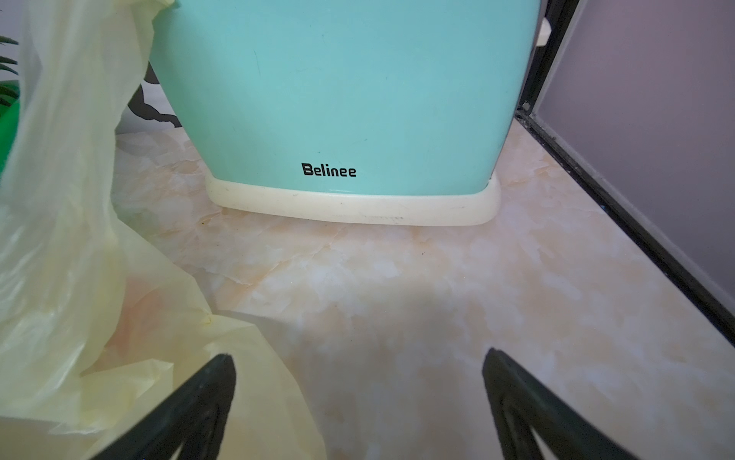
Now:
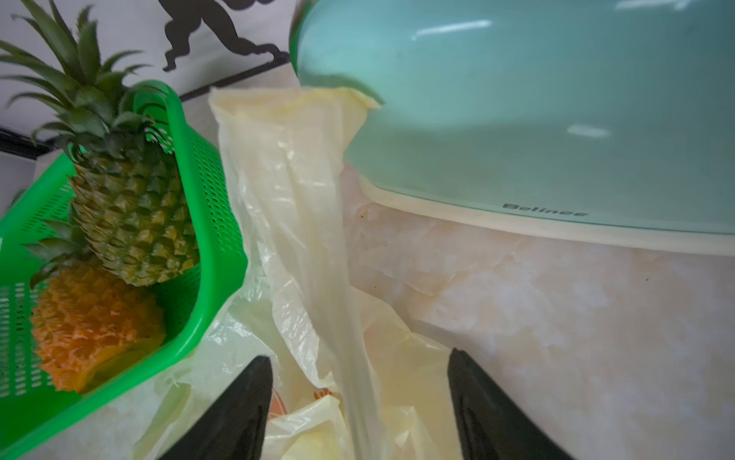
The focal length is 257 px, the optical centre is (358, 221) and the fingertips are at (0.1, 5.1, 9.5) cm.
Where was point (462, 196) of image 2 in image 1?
[273, 162]
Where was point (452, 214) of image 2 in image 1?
[275, 199]
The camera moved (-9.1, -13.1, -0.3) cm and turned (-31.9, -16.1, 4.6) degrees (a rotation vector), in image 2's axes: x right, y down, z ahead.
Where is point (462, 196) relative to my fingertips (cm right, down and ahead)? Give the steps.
Match in image 1: (273, 162)
Lens distortion: small
With the camera's turn undone = (273, 162) rotated by (31.9, 16.1, -4.6) degrees = (322, -16)
Disparity in y = -16 - 196 = -212 px
Pixels from centre = -16 - 221 = -237 px
Depth = (focal length × move down - pixels from centre × move ahead) / disparity = (257 × (-13.1) - (-237) × (-0.3)) / (-212) = (-3366.7 - 71.1) / (-212) = -3437.8 / (-212) = 16.2 cm
Right of the camera = (x - centre x) × depth / focal length = (462 - 358) × 16.2 / 257 = 6.6 cm
Down from the camera = (y - centre y) × depth / focal length = (196 - 221) × 16.2 / 257 = -1.6 cm
From the fingertips = (right, down, depth) - fingertips = (6.6, -1.6, 16.2) - (0.1, 5.1, 9.5) = (6.5, -6.7, 6.7) cm
Between the fingers? no
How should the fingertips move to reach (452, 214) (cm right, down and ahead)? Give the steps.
Match in image 1: (275, 199)
Lens distortion: small
With the camera's turn undone = (275, 199) rotated by (31.9, 16.1, -4.6) degrees = (334, 40)
Disparity in y = 40 - 214 = -174 px
Pixels from centre = 40 - 221 = -181 px
Depth = (focal length × move down - pixels from centre × move ahead) / disparity = (257 × (-13.1) - (-181) × (-0.3)) / (-174) = (-3366.7 - 54.3) / (-174) = -3421 / (-174) = 19.7 cm
Right of the camera = (x - centre x) × depth / focal length = (452 - 358) × 19.7 / 257 = 7.2 cm
Down from the camera = (y - centre y) × depth / focal length = (214 - 221) × 19.7 / 257 = -0.5 cm
From the fingertips = (right, down, depth) - fingertips = (7.2, -0.5, 19.7) - (0.1, 5.1, 9.5) = (7.1, -5.6, 10.2) cm
Between the fingers? no
